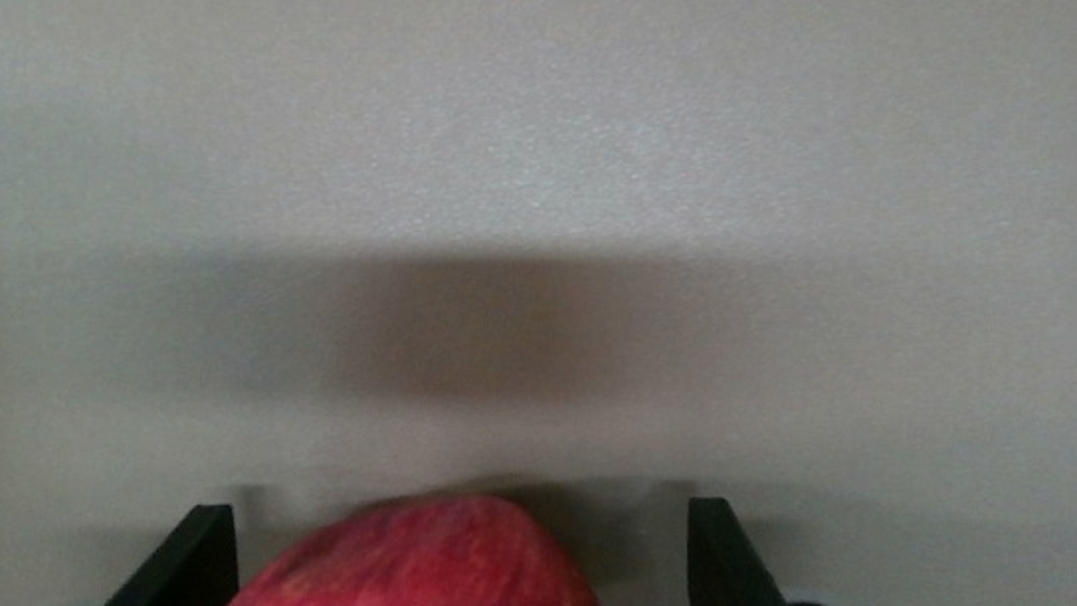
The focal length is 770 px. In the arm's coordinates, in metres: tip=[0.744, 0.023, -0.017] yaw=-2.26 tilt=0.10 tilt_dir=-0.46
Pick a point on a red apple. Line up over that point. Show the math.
Red apple: at (450, 595)
Going straight down, the gripper lands at: (466, 518)
Error right in the picture ~ 0.001 m
Error up in the picture ~ 0.008 m, ignoring height (the point only appears below the landing spot because of the viewpoint)
Picture right, in the arm's axes = (cos(yaw), sin(yaw)) = (cos(-2.26), sin(-2.26)) = (-0.636, -0.772)
Picture up, in the arm's axes = (-sin(yaw), cos(yaw)) = (0.772, -0.636)
Move = error right * picture right + error up * picture up = 0.001 * (-0.636, -0.772) + 0.008 * (0.772, -0.636) = (0.006, -0.006) m
Goal = tip + move = (0.744, 0.023) + (0.006, -0.006) = (0.750, 0.017) m
Length of the move = sqrt(0.006**2 + (-0.006)**2) = 0.008 m
Lined up before moving (within 0.02 m)? 0.008 < 0.02, so yes
